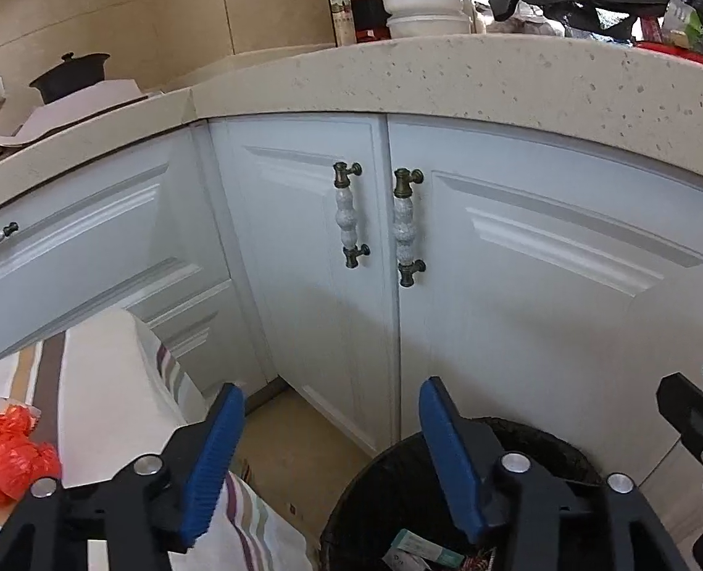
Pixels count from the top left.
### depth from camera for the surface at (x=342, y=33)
65.1cm from the camera.

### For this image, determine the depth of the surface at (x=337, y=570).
It's 26.4cm away.

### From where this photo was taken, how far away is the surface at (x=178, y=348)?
That's 69.8cm.

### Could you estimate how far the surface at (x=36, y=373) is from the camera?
Roughly 23.4cm.

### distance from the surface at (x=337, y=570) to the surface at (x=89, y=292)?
Around 56.1cm.

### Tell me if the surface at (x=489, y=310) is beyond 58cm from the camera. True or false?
false

